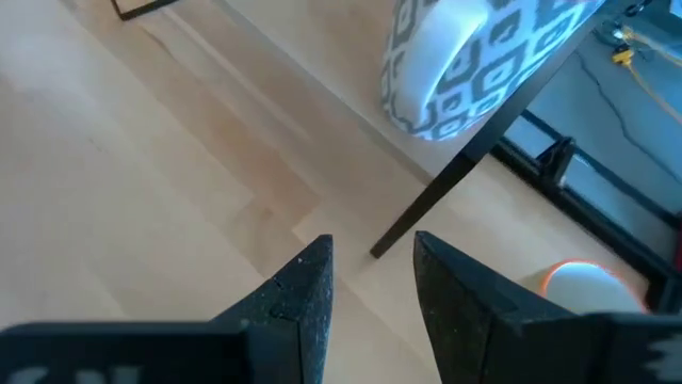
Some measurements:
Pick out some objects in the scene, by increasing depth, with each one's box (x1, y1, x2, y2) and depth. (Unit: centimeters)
1. gray and white patterned mug: [381, 0, 603, 140], 13.3 cm
2. black metal stand: [371, 15, 598, 258], 18.0 cm
3. white cup with orange rim: [540, 259, 649, 315], 25.8 cm
4. black metal stand: [491, 138, 682, 314], 35.0 cm
5. yellow cable: [622, 27, 682, 67], 211.3 cm

